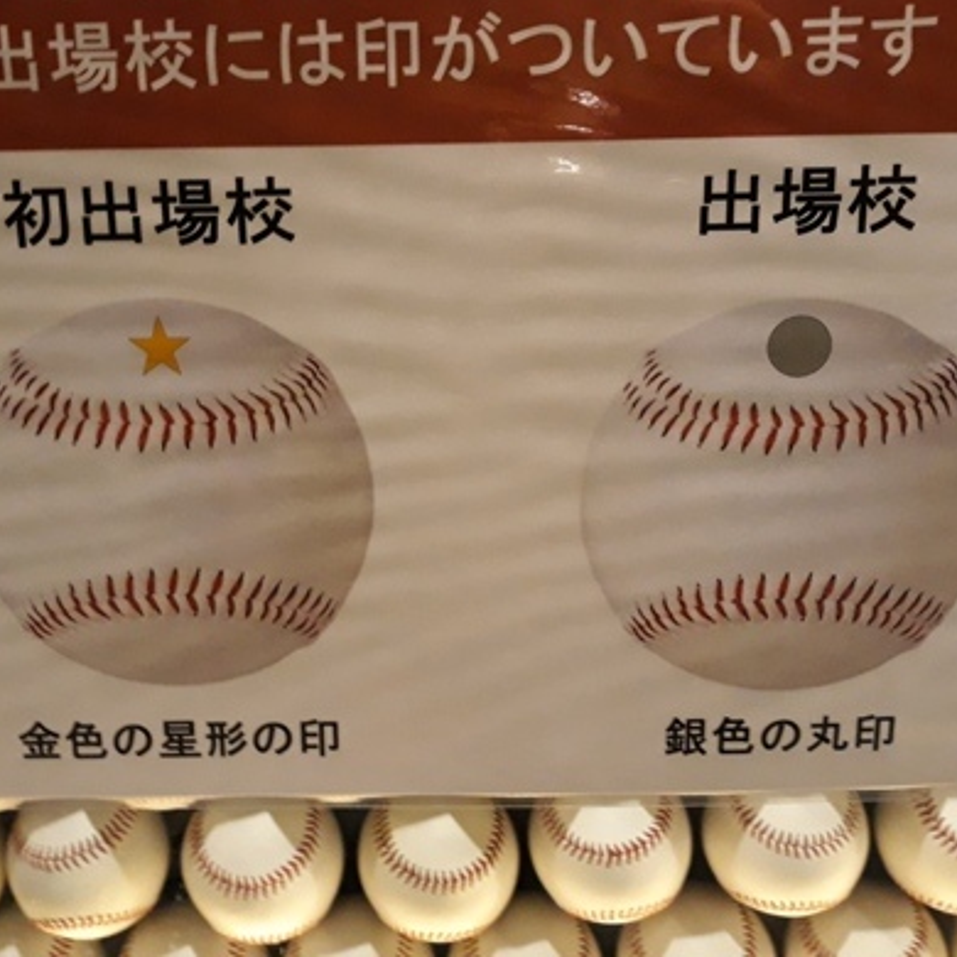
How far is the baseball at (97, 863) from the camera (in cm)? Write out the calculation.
Opposite edges: (6, 866), (169, 866)
Physical size: about 7.6 cm
Apparent size = 169 - 6 = 163 px
Focal length: about 1220 px
Distance = focal length * physical size / apparent size = 1220 * 7.6 / 163 = 56.9 cm
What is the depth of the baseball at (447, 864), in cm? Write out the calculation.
Opposite edges: (357, 870), (519, 870)
Physical size: about 7.4 cm
Apparent size = 519 - 357 = 162 px
Distance = focal length * physical size / apparent size = 1220 * 7.4 / 162 = 55.7 cm
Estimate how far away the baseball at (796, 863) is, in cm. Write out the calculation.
Opposite edges: (702, 848), (869, 848)
Physical size: about 7.7 cm
Apparent size = 869 - 702 = 167 px
Distance = focal length * physical size / apparent size = 1220 * 7.7 / 167 = 56.3 cm
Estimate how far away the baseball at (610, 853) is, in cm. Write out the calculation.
Opposite edges: (529, 854), (692, 854)
Physical size: about 7.5 cm
Apparent size = 692 - 529 = 163 px
Distance = focal length * physical size / apparent size = 1220 * 7.5 / 163 = 56.1 cm
